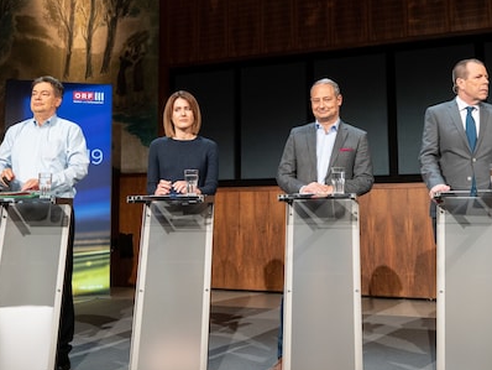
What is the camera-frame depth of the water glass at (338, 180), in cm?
260.7
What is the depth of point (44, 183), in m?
2.64
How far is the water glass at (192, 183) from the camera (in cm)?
267.0
